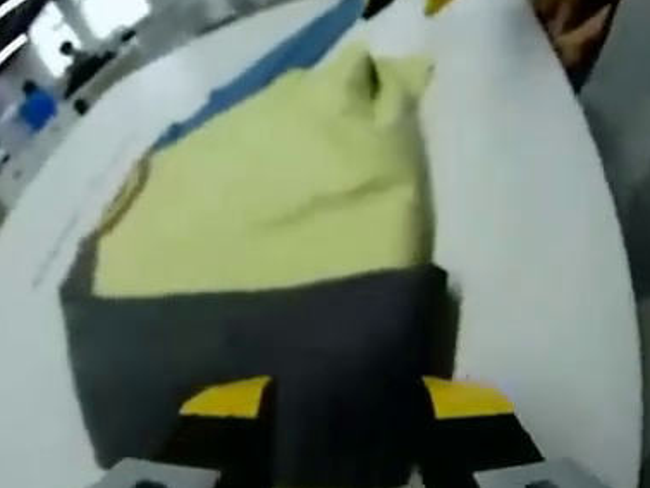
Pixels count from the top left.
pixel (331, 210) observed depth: 0.213 m
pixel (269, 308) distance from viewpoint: 0.187 m
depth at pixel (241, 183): 0.272 m
